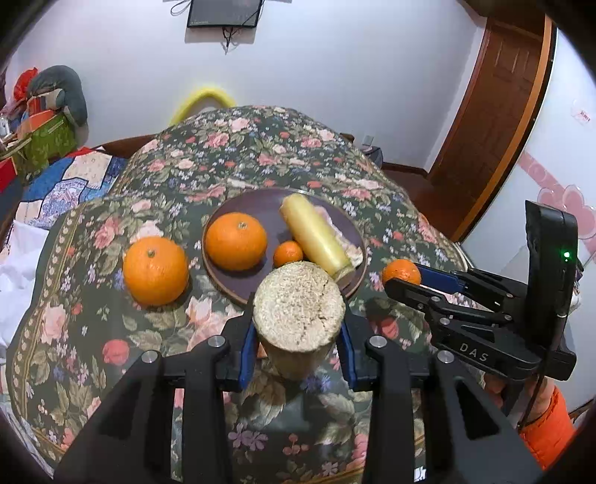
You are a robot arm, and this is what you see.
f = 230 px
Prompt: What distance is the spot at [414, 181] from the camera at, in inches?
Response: That's 78.5 inches.

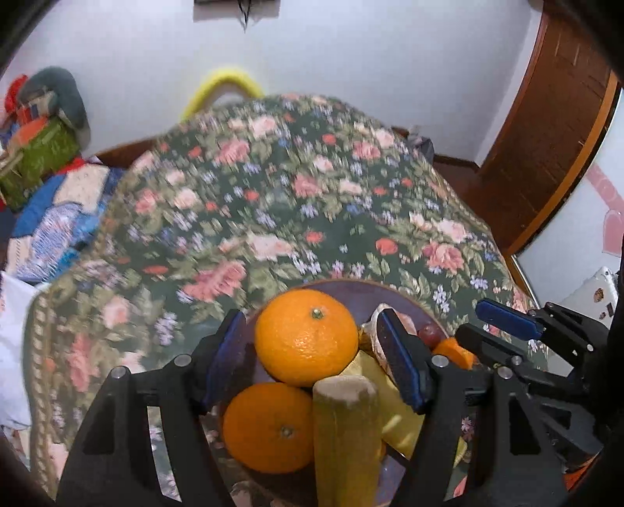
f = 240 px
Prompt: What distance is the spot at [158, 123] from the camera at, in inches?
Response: That's 38.4 inches.

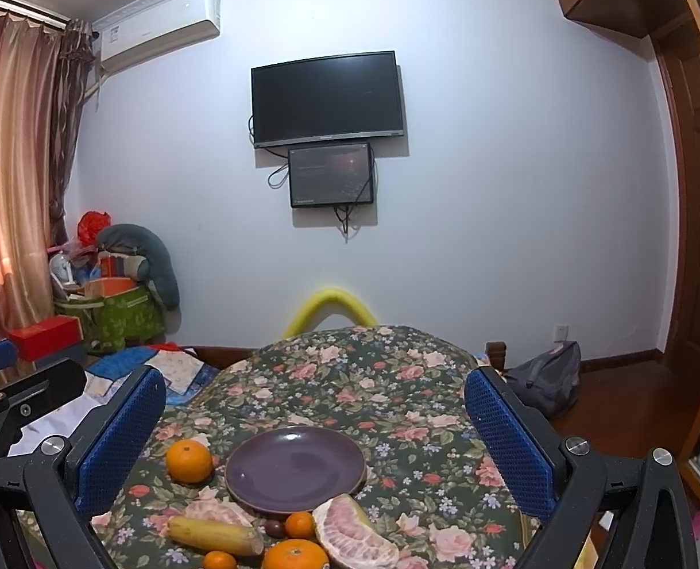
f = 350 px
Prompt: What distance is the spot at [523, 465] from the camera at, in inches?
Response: That's 3.0 inches.

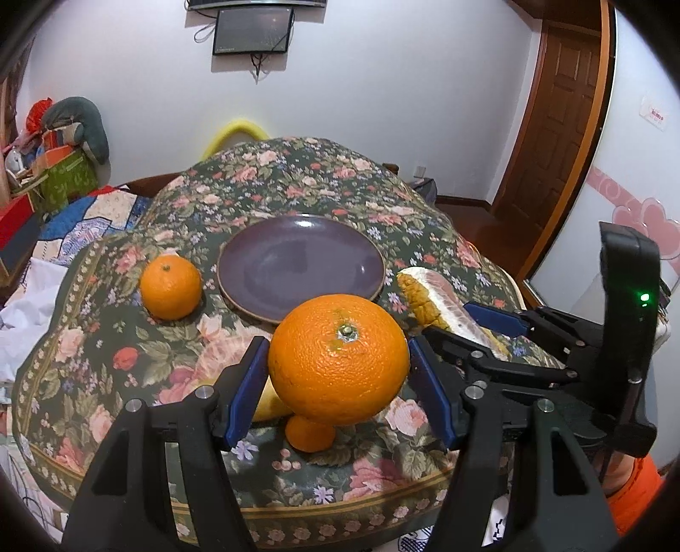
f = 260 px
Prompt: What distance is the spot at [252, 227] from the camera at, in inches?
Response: That's 13.1 inches.

